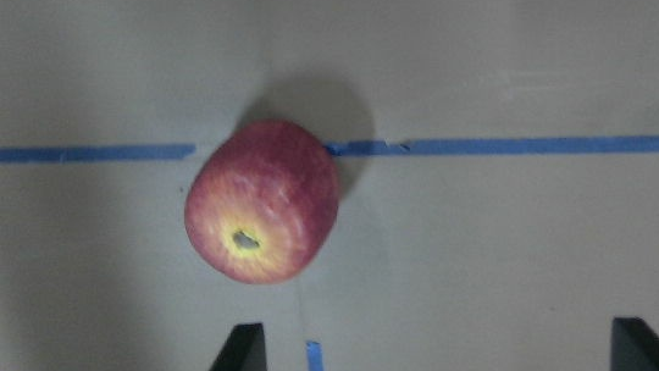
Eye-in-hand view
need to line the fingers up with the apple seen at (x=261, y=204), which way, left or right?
Left, judging by the image.
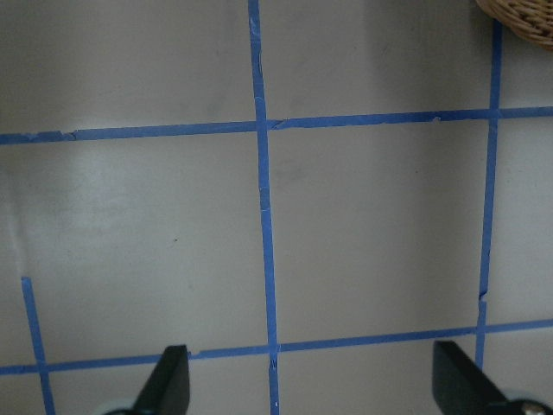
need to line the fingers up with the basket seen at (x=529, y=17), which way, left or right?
Right, judging by the image.
